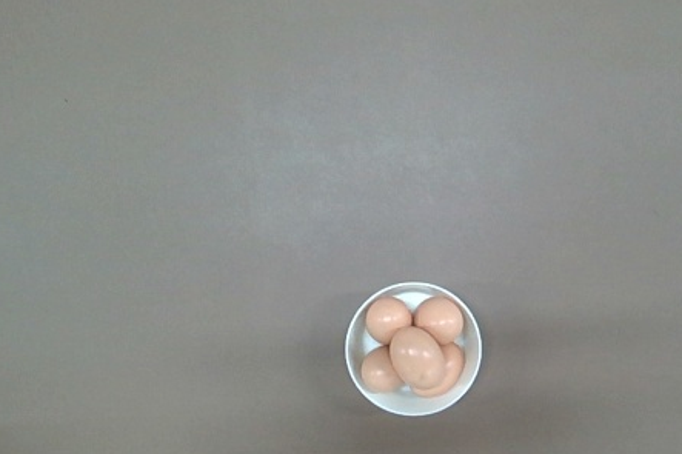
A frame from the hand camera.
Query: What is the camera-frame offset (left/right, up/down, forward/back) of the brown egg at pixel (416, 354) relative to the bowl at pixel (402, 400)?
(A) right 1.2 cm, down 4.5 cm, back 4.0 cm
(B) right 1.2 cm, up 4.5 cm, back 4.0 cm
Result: (B)
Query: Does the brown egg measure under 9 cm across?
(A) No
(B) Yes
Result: (B)
